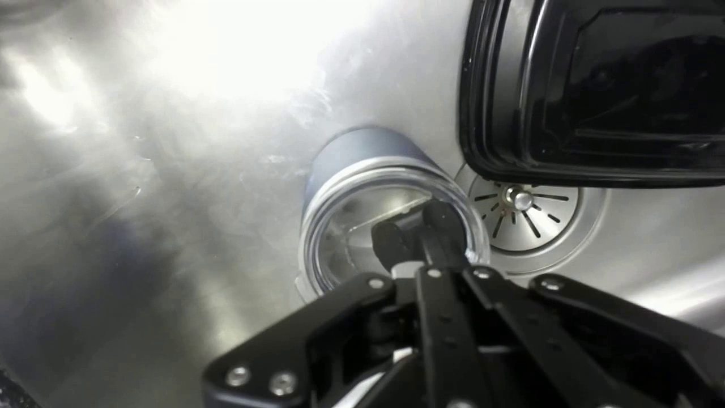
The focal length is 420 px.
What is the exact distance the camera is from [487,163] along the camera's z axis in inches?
11.39

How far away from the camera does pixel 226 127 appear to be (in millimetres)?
282

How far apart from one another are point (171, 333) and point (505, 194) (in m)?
0.271

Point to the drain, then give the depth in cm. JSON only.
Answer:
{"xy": [523, 200], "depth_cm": 31.6}

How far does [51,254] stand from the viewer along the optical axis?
9.14 inches

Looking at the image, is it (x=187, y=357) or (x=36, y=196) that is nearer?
(x=36, y=196)

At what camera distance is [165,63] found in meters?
0.266

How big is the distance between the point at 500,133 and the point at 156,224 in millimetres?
246

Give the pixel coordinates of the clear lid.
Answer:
(358, 228)

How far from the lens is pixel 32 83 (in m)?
0.256

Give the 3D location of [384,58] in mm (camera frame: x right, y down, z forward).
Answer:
(15, -97, 273)

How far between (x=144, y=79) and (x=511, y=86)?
0.230 metres

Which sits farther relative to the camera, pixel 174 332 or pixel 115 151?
pixel 174 332

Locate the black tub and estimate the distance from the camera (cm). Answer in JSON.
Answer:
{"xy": [612, 91], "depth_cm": 23.6}

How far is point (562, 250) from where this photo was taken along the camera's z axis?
13.07 inches

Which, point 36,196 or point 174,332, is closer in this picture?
point 36,196

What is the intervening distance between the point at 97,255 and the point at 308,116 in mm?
162

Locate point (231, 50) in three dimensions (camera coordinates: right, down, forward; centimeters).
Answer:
(-8.3, -10.0, 26.6)

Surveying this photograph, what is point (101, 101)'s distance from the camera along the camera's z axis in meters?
0.270

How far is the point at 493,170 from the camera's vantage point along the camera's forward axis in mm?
293
